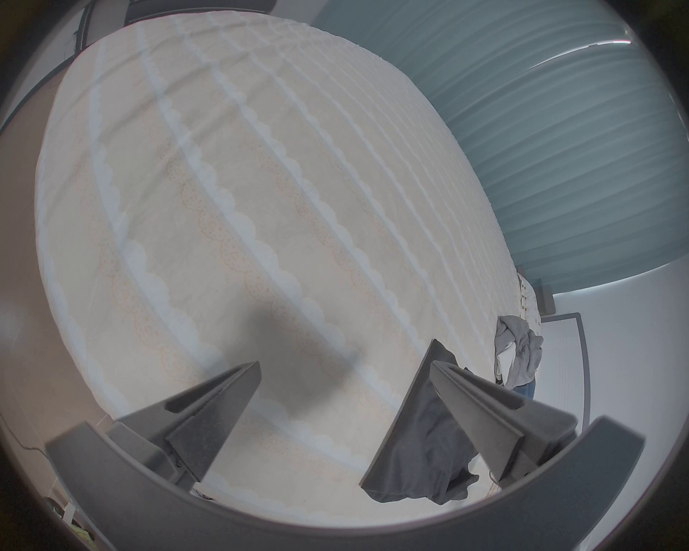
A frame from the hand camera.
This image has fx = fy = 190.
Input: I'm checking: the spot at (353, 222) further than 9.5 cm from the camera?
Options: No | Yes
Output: Yes
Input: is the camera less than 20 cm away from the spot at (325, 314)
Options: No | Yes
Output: Yes
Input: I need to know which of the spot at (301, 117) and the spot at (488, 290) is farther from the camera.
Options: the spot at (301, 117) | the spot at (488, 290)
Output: the spot at (488, 290)
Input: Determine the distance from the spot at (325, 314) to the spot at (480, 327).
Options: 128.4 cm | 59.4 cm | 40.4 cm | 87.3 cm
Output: 40.4 cm
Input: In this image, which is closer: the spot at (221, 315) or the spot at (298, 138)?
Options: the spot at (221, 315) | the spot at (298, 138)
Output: the spot at (221, 315)
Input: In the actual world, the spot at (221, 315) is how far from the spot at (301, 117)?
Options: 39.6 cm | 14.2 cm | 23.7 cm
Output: 23.7 cm
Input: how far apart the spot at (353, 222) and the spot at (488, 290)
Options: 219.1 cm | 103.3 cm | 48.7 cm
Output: 48.7 cm
